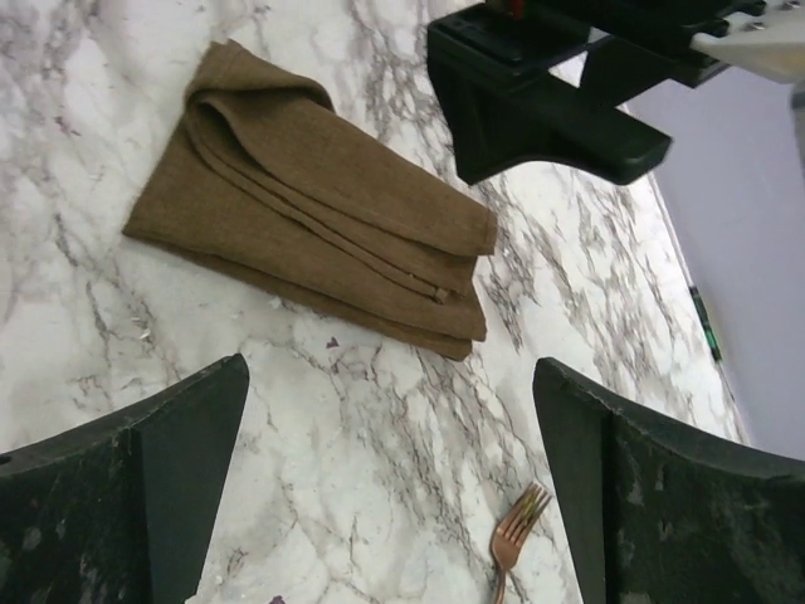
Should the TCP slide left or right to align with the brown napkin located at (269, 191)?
For the brown napkin located at (269, 191), it's left.
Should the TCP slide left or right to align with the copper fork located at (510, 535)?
For the copper fork located at (510, 535), it's right.
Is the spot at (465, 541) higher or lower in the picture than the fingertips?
The spot at (465, 541) is lower in the picture.
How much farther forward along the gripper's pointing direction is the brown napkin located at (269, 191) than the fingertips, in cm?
That'd be 18.8 centimetres.
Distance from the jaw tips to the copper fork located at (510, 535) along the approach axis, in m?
0.021 metres along the approach axis.
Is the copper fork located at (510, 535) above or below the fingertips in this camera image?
In the camera image, the copper fork located at (510, 535) is below the fingertips.
